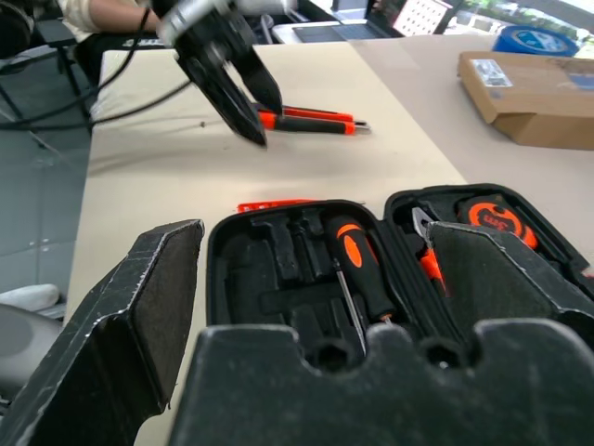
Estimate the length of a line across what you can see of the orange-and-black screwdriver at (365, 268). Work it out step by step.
True span ≈ 2.6 cm
Opposite edges: (347, 277), (378, 263)
Span in the image = √((378 − 347)² + (277 − 263)²) = 34 px
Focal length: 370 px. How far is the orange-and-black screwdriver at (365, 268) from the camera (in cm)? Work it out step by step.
Distance from the camera = focal length × true span ÷ span in the image = 370 × 2.6 ÷ 34 = 28.3 cm
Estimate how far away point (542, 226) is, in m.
0.314
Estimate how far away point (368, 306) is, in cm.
26.0
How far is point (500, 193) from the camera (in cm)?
34.3
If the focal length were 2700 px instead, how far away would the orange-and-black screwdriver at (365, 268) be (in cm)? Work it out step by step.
Distance from the camera = focal length × true span ÷ span in the image = 2700 × 2.6 ÷ 34 = 206.5 cm
